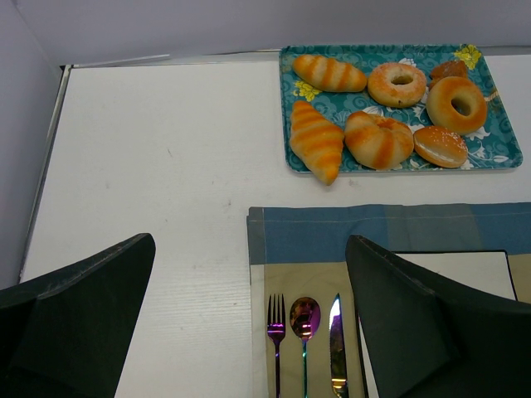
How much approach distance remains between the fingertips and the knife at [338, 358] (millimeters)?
25 mm
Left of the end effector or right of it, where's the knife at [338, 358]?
right
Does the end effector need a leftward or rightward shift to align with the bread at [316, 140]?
right
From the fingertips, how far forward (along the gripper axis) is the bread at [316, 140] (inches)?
11 in
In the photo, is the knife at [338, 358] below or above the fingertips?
below
